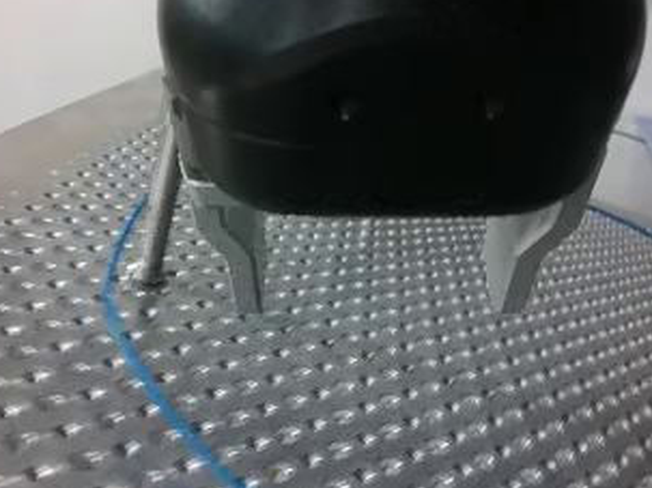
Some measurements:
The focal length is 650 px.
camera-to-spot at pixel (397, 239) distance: 17.8 in.
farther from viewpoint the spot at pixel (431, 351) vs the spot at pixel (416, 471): The spot at pixel (431, 351).
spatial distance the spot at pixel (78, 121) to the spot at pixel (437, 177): 17.2 in.
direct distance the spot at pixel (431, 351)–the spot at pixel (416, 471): 3.6 in.
